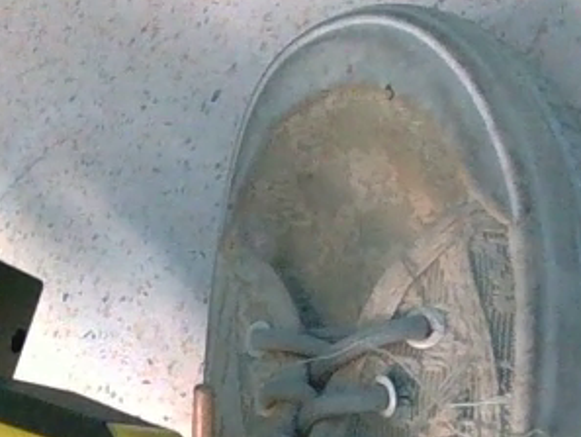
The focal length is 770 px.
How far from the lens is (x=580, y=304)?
166mm

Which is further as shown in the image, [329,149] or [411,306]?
[329,149]

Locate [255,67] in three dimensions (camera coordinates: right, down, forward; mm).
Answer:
(-14, -54, 289)

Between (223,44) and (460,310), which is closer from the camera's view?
(460,310)

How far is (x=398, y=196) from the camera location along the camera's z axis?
180 millimetres

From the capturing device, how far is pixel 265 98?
8.27 inches

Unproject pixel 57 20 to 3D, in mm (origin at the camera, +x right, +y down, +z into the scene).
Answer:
(-117, -99, 387)

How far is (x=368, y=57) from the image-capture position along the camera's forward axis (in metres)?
0.191

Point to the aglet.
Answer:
(204,432)

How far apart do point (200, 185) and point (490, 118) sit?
139 millimetres

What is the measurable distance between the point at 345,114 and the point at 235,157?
3.6 cm

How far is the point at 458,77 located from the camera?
6.97 inches

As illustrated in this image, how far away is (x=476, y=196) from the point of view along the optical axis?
0.550ft

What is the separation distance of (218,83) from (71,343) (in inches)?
4.74

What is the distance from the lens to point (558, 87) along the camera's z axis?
0.216 m

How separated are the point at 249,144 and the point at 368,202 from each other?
1.63 inches

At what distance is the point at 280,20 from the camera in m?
0.289

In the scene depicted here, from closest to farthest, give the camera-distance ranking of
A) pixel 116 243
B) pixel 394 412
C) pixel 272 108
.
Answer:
pixel 394 412, pixel 272 108, pixel 116 243
